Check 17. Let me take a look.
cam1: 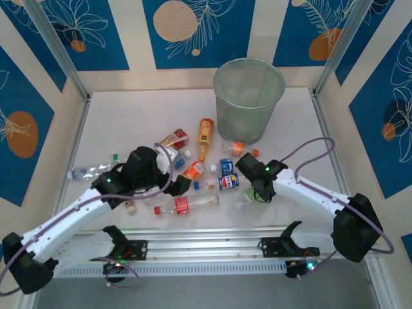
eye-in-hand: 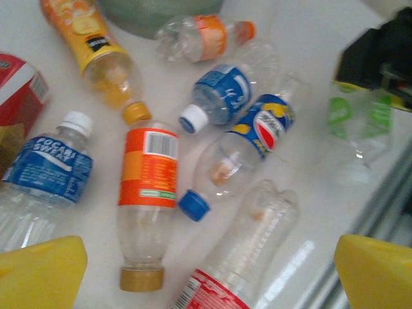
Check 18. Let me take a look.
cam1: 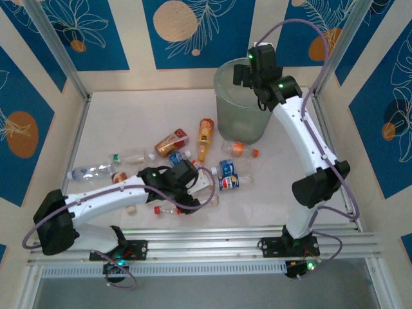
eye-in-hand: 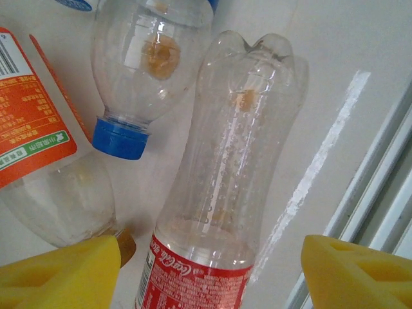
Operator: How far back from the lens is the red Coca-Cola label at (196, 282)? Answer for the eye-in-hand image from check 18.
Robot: I'd say 12.2 cm.
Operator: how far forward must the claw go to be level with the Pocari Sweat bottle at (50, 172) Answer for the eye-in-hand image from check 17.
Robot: Estimated 12.0 cm.
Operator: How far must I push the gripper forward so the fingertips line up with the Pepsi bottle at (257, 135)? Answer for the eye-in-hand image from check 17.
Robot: 19.0 cm more.
